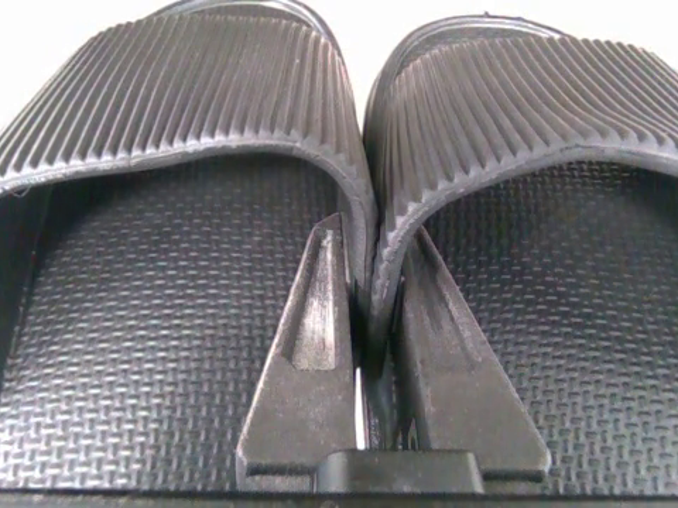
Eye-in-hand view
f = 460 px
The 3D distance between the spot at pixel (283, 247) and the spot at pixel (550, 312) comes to 3 inches.
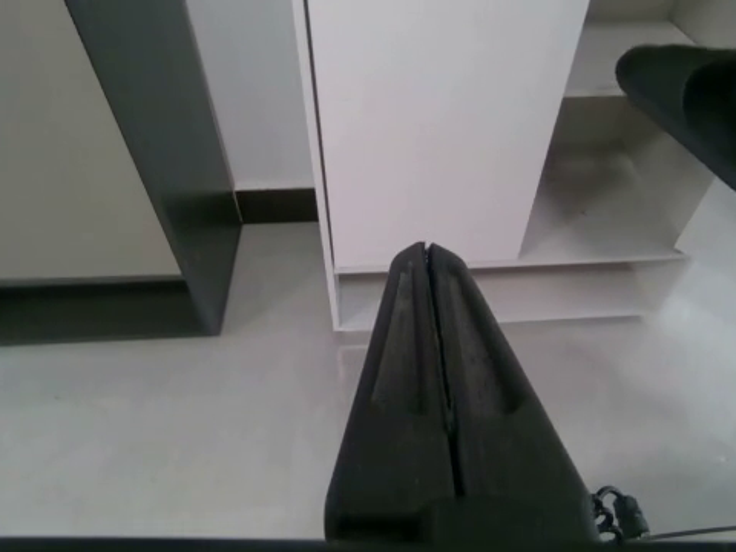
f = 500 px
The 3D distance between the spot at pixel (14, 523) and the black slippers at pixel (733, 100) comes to 25 inches.
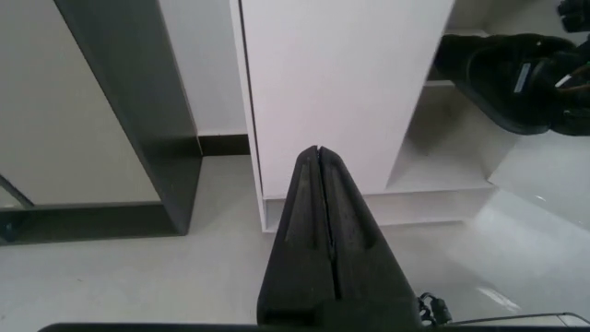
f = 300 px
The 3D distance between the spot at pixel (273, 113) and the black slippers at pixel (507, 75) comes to 9 inches.
